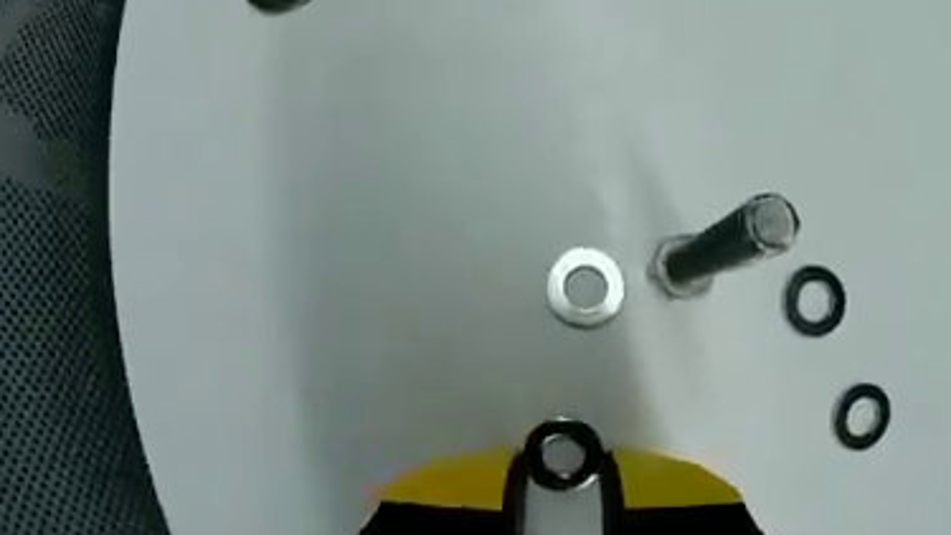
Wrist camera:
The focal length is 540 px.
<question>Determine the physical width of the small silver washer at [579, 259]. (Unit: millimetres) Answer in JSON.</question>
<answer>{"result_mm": 19}</answer>
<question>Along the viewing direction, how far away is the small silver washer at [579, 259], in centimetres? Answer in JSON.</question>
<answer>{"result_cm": 13.6}</answer>
